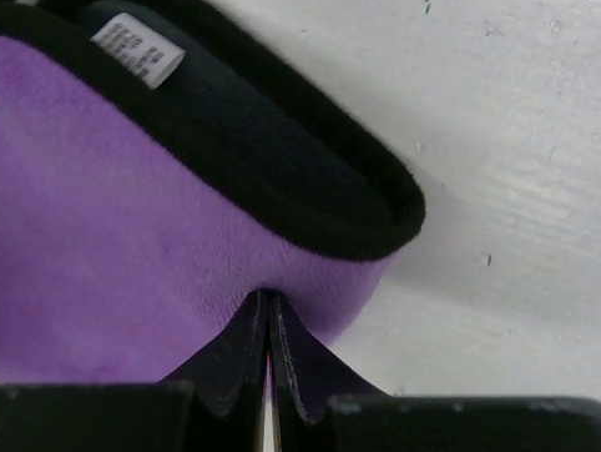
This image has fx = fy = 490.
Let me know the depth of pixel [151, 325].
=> Depth: 0.165 metres.
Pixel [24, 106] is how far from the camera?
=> Close to 0.132 metres.
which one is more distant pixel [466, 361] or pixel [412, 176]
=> Pixel [466, 361], it's more distant.
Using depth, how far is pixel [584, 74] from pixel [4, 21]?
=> It's about 0.146 metres.
